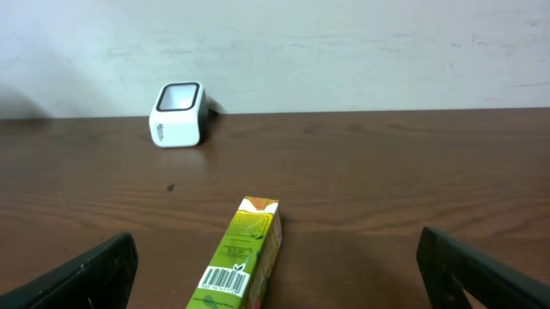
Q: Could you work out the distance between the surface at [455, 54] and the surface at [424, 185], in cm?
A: 31.0
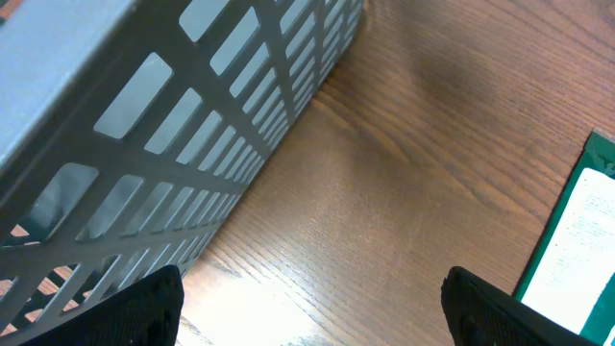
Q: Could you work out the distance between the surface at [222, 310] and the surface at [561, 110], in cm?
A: 38.6
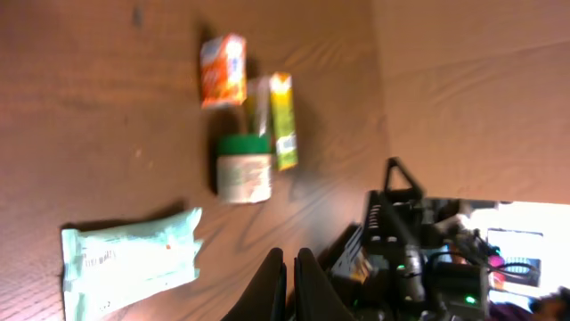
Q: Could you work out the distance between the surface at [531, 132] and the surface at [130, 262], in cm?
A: 95.2
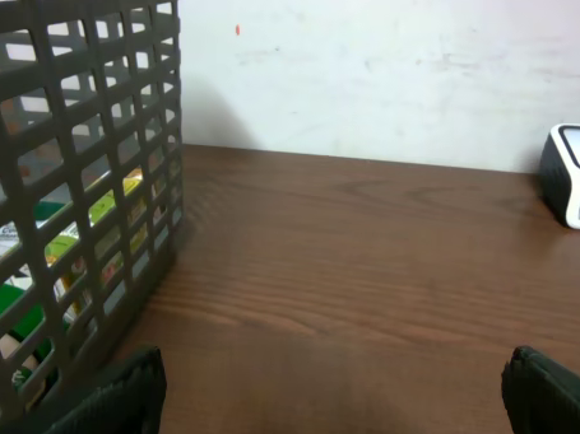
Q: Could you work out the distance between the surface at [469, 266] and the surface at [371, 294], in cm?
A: 10.9
